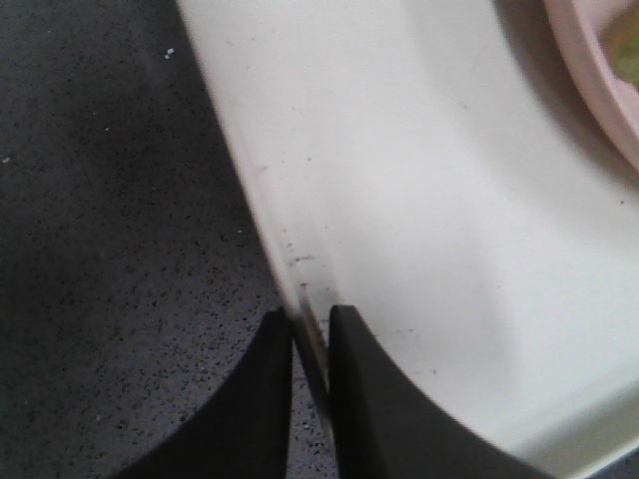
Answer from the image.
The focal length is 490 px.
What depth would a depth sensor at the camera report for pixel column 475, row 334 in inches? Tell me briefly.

Looks like 5.6 inches.

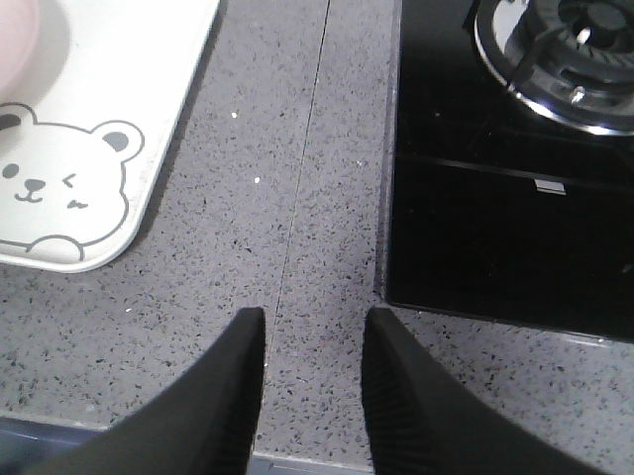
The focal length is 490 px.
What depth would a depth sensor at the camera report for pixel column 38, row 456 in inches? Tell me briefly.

Looks like 9.2 inches.

